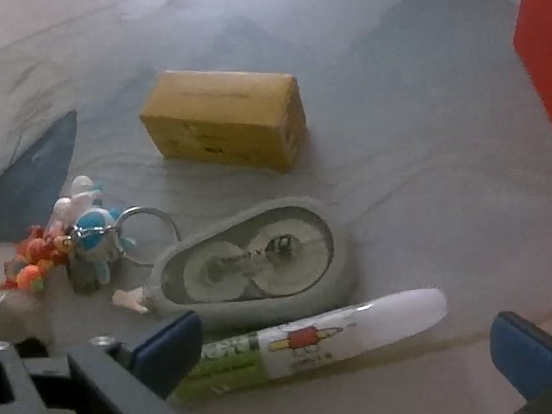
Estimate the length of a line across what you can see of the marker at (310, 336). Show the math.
Physical size: about 1.7 cm
Edge pixels: (305, 318), (319, 368)
Size in the image = sqrt((319 - 305)^2 + (368 - 318)^2) = 52 px
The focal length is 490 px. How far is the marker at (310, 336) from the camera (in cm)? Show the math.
Depth = focal length * physical size / size in the image = 490 * 1.7 / 52 = 16.0 cm
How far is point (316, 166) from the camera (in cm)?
19.6
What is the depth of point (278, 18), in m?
0.26
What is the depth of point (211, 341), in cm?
15.7
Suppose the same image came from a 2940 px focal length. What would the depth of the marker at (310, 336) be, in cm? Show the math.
Depth = focal length * physical size / size in the image = 2940 * 1.7 / 52 = 96.1 cm
